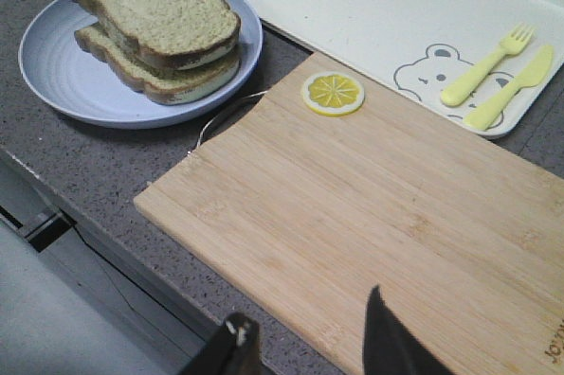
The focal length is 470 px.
Gripper needs to face the lemon. What's the shift across and up/down?
A. 0.9 in right and 1.0 in up
B. 0.9 in right and 1.0 in down
C. 0.9 in left and 1.0 in down
D. 0.9 in left and 1.0 in up
A.
Gripper needs to face the plate at (74, 82). What's the shift across and up/down?
A. 8.7 in right and 1.3 in down
B. 8.7 in right and 1.3 in up
C. 8.7 in left and 1.3 in up
D. 8.7 in left and 1.3 in down
C.
